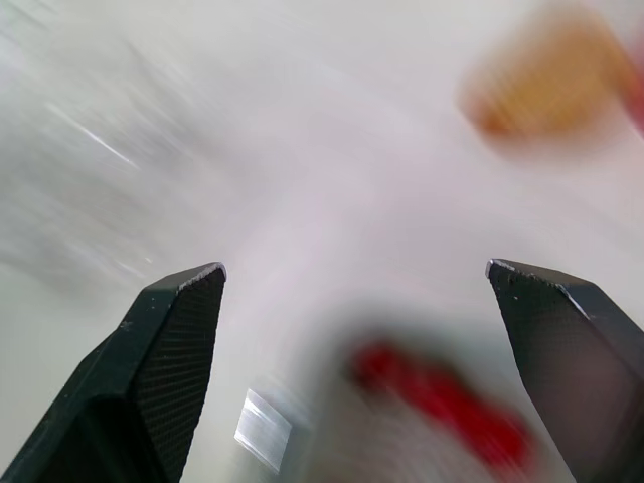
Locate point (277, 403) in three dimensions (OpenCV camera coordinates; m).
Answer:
(-0.029, 0.098, 0.241)

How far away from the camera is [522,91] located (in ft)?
0.894

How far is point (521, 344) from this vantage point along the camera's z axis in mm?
88

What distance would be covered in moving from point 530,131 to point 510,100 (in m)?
0.029

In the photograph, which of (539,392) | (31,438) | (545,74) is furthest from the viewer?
(545,74)

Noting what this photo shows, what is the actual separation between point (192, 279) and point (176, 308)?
0.012 m

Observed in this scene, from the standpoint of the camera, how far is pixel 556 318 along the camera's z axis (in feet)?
0.243

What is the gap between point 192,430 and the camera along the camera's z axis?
0.249 ft

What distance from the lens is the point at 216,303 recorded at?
0.321ft

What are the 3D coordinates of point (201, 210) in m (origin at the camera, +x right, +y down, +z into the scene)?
(-0.092, -0.024, 0.297)

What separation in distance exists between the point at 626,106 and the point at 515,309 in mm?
275

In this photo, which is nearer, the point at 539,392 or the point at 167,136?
the point at 539,392

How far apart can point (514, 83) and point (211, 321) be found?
27.7 centimetres

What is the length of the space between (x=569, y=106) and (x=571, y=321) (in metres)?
0.253

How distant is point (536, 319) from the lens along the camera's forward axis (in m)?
0.081

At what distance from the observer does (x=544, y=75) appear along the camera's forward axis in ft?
0.896

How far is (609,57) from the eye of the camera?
0.962ft

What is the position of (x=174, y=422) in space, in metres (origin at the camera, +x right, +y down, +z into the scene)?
(-0.026, 0.031, 0.068)

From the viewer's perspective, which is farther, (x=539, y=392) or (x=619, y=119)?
(x=619, y=119)

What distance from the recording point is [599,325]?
0.210 feet

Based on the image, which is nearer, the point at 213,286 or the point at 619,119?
the point at 213,286

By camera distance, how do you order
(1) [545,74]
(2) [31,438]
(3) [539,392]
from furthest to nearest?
(1) [545,74] > (3) [539,392] > (2) [31,438]

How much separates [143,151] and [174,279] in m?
0.273
